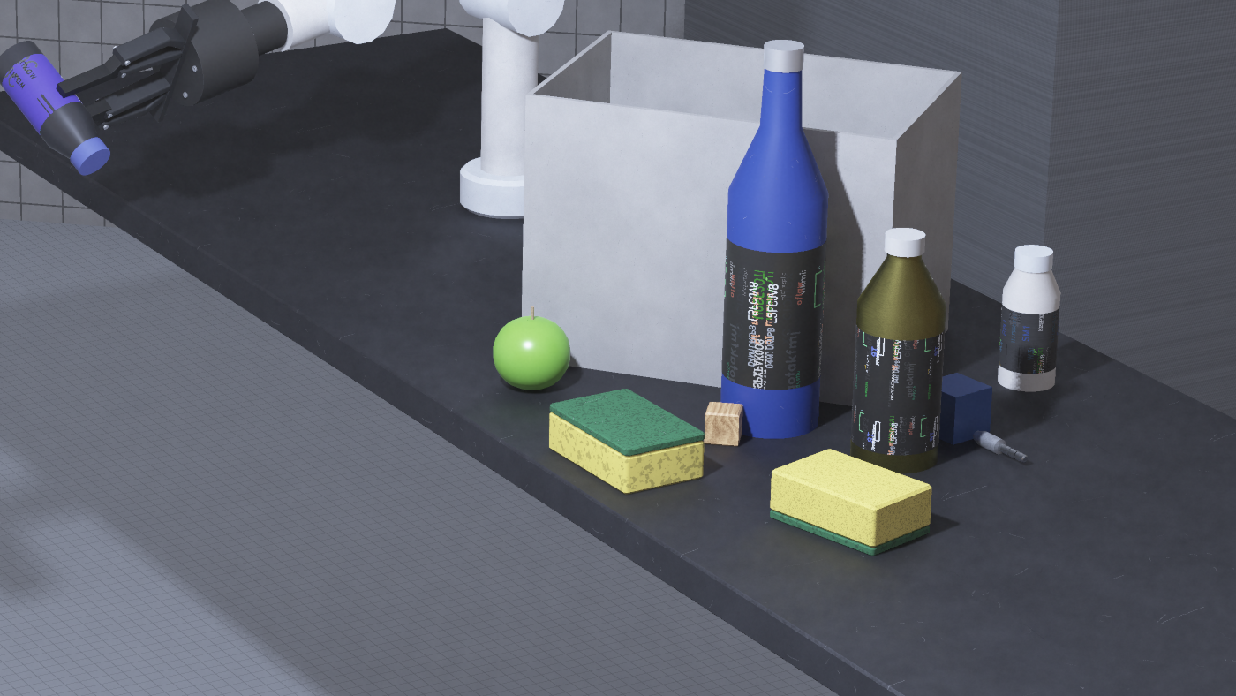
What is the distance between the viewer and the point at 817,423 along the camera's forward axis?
3304 mm

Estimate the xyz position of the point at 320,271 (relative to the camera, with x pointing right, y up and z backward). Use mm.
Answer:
(-250, 64, -3613)

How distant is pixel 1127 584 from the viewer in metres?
3.027

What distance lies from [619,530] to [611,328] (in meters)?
0.305

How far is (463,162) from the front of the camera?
390.9 cm

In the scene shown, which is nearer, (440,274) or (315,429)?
(440,274)

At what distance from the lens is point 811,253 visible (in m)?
3.234

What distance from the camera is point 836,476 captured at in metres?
3.104

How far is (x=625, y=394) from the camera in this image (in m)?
3.254

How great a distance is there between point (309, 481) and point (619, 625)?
536 millimetres

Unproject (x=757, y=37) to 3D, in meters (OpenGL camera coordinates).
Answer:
(0.170, 0.378, -5.217)

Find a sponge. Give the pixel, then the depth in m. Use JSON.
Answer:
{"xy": [850, 502], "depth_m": 3.064}

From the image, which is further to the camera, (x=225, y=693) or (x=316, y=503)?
(x=316, y=503)

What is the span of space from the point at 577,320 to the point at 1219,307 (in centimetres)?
172.2

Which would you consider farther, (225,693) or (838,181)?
(225,693)

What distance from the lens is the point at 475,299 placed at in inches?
140.01

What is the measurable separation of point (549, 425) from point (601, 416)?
0.157 ft

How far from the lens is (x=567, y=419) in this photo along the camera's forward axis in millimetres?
3211
